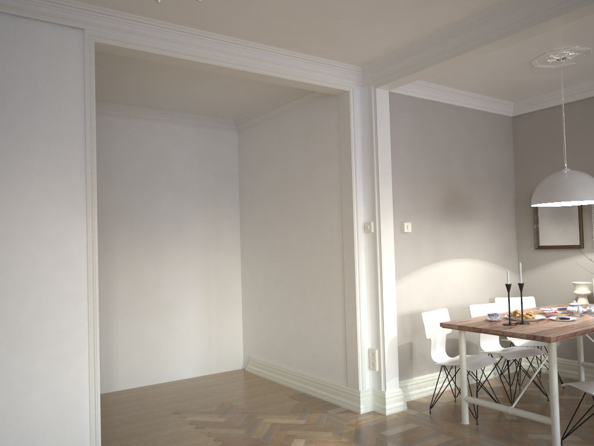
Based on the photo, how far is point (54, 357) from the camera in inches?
114

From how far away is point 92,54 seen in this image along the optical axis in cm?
309

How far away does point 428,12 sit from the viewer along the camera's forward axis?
323 cm

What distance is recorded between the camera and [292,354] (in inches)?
196

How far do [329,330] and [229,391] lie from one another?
3.93 ft

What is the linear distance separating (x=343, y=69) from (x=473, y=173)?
6.01 feet

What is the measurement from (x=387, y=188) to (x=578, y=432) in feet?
7.28

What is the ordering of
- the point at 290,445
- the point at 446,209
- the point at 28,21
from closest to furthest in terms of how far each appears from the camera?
1. the point at 28,21
2. the point at 290,445
3. the point at 446,209

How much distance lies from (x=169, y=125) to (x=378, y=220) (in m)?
2.57

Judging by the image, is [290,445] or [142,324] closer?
[290,445]

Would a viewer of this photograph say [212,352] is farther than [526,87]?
Yes

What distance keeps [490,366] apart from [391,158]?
7.61 feet

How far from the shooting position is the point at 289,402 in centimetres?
446

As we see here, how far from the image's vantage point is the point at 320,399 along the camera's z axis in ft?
14.8

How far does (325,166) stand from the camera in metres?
4.52

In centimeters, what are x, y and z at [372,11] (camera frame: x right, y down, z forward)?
(47, -136, 320)

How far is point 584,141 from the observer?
16.1 feet

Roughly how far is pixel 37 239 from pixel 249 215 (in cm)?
293

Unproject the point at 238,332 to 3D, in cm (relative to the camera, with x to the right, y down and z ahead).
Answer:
(-66, 113, 576)

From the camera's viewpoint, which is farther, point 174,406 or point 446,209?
point 446,209

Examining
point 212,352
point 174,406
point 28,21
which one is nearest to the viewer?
point 28,21

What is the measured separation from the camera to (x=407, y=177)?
4.57 metres

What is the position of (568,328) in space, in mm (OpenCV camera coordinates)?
(1810, 647, 3426)
